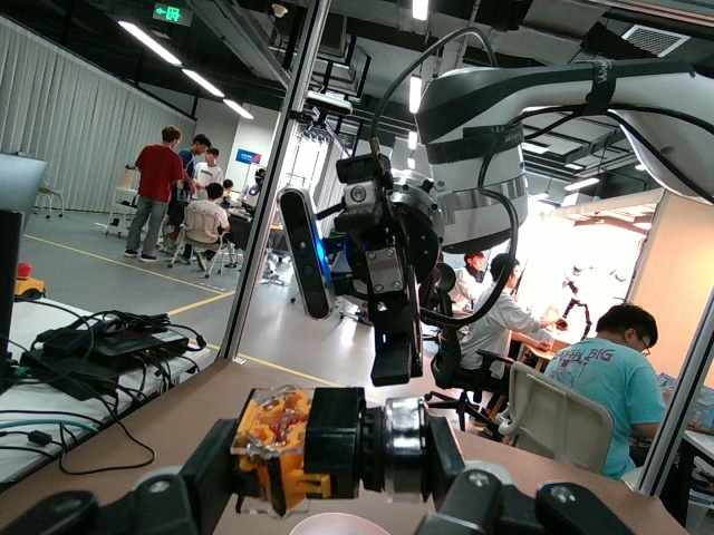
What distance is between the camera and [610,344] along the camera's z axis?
195.3 centimetres

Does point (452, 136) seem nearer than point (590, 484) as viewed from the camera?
Yes

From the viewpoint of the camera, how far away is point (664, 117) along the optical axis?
0.373 meters

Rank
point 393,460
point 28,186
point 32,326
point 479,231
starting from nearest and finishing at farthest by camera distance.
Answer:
point 393,460
point 479,231
point 28,186
point 32,326

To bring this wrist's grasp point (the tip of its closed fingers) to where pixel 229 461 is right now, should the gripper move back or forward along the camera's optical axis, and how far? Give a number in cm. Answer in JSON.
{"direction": "back", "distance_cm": 1.9}

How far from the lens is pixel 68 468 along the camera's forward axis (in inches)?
25.19

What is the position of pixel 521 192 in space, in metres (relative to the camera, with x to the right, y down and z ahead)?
(0.145, -0.072, 0.387)

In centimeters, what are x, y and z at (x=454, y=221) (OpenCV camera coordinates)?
(8.6, -4.7, 39.6)

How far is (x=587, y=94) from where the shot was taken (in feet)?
1.178

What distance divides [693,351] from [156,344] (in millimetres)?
1384

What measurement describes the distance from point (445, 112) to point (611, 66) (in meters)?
0.142

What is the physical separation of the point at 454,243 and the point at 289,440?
0.297 meters

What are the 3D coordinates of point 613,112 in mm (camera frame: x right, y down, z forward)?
(229, -145, 388)

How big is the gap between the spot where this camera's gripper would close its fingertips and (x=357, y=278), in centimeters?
17.0

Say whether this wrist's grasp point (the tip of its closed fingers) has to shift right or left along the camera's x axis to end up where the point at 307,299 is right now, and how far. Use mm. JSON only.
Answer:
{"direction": "left", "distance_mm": 30}

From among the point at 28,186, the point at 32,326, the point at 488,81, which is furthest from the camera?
the point at 32,326

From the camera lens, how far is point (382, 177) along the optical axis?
0.317m

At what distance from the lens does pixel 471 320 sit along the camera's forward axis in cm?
43.5

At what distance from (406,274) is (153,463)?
0.620 meters

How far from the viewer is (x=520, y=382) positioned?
5.875ft

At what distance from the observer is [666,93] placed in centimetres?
35.8

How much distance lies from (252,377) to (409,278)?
921 millimetres

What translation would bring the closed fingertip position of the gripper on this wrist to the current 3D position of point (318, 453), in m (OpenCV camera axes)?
(-0.003, -0.005, -0.027)

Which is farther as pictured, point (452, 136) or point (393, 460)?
point (452, 136)

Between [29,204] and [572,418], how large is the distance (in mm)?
1754

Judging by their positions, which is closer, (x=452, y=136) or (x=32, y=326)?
(x=452, y=136)

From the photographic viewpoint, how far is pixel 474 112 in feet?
1.183
